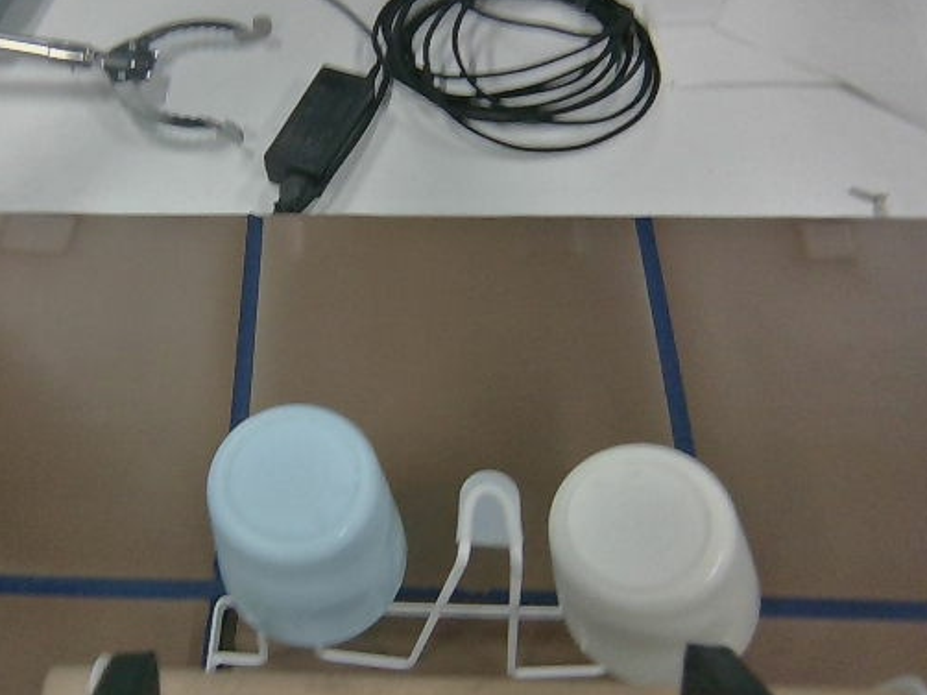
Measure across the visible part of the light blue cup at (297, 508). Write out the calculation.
Physical size ≈ 9.6 cm
Edges: (265, 410), (342, 640)
Size in pixels = √((342 − 265)² + (640 − 410)²) = 243 px
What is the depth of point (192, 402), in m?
0.47
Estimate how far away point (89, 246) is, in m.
0.53
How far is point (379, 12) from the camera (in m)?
0.73
